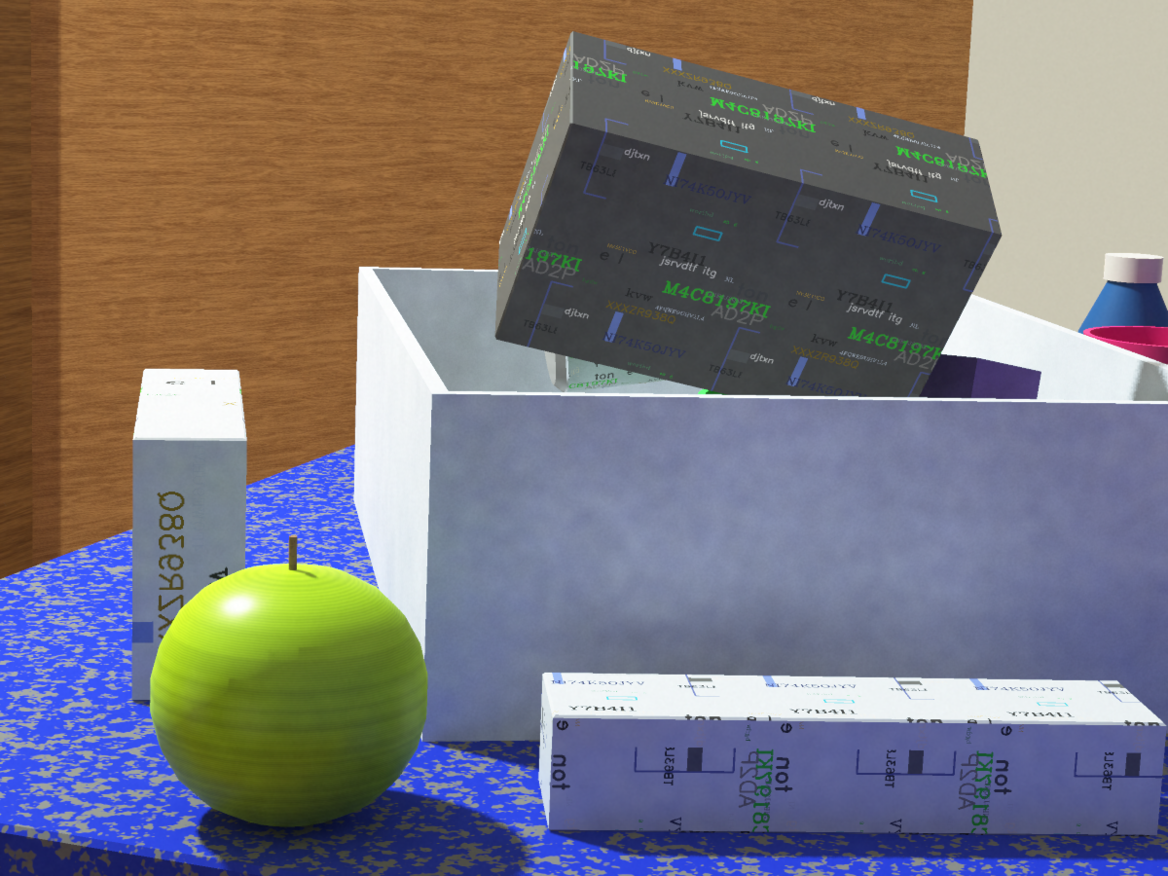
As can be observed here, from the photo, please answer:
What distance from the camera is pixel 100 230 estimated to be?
4.40 metres

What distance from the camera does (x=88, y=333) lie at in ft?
14.48

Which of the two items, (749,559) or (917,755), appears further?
(749,559)

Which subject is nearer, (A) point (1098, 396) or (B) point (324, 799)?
(B) point (324, 799)

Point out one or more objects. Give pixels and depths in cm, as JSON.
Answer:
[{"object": "box", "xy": [848, 755], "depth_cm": 68.9}]

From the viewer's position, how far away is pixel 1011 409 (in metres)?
0.78

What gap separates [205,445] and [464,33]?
14.049 ft

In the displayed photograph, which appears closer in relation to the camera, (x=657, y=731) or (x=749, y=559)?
(x=657, y=731)

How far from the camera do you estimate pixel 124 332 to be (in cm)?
447.3

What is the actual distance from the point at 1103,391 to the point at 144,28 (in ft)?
12.16

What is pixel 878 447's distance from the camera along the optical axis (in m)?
0.78

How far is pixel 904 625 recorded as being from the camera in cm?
78.8

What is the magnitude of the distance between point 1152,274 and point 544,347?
432mm

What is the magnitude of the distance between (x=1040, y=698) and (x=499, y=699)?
0.18 m

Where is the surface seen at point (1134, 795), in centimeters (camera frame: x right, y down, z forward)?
(17.1, 11.1, 69.9)

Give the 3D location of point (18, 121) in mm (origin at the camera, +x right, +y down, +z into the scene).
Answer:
(-996, -557, 3970)

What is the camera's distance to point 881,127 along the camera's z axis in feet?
2.91

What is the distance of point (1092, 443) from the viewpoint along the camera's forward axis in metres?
0.79
